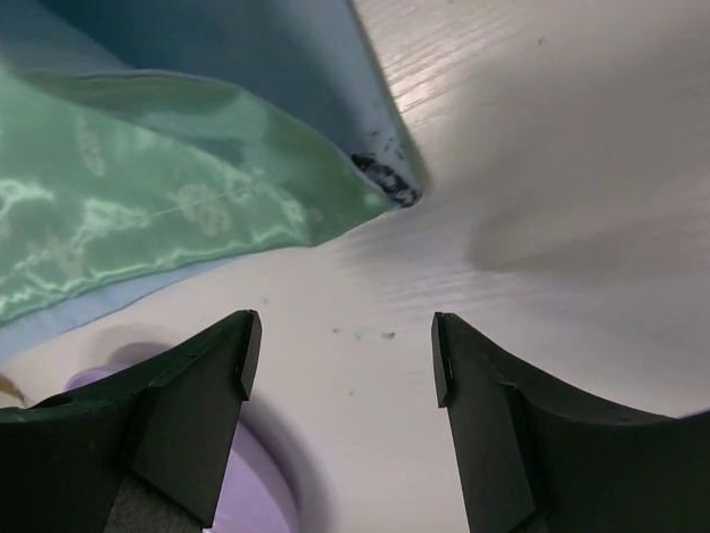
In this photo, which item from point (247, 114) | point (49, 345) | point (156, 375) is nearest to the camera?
point (156, 375)

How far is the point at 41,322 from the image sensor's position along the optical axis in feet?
1.05

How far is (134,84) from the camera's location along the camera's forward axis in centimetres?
12.8

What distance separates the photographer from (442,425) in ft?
0.67

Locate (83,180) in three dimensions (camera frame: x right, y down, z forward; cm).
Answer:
(-13.6, -4.3, 22.3)

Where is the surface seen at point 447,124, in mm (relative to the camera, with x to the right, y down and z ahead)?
(29, -45, 141)

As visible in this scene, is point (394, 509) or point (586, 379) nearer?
point (586, 379)

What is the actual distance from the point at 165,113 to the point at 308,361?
0.439 ft

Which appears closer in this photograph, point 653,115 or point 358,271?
point 653,115

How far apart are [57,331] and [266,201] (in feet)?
0.79

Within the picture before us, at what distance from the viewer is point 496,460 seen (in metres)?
0.09

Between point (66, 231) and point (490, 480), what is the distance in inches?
9.90

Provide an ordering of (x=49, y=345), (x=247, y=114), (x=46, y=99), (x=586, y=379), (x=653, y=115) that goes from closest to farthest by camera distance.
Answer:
(x=653, y=115)
(x=247, y=114)
(x=586, y=379)
(x=46, y=99)
(x=49, y=345)

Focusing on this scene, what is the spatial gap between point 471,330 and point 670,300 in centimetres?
6.9

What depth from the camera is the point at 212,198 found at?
19.0 centimetres

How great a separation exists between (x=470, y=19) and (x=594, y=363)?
122mm

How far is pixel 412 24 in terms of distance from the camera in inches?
5.15

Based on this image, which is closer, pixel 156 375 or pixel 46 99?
pixel 156 375

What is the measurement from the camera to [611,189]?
0.13 m

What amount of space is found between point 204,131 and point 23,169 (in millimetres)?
166

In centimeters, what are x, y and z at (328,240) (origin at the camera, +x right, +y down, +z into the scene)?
(-1.0, -1.0, 17.0)

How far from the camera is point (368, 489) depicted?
253 mm

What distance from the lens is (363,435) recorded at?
23.2cm
